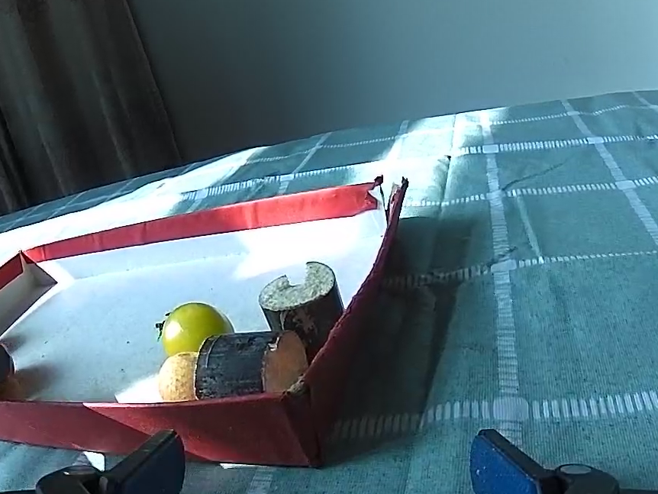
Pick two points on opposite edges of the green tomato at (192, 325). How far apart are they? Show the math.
Real size ≈ 3.0 cm
Endpoints: (163, 343), (218, 311)
Apparent size = √((218 - 163)² + (343 - 311)²) = 64 px
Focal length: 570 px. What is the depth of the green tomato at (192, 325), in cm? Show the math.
Distance from the camera = focal length · real size / apparent size = 570 · 3.0 / 64 = 26.7 cm
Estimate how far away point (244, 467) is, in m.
0.208
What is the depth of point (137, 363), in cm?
29.5
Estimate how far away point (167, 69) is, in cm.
132.0
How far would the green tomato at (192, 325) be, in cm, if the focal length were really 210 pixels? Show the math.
Distance from the camera = focal length · real size / apparent size = 210 · 3.0 / 64 = 9.8 cm
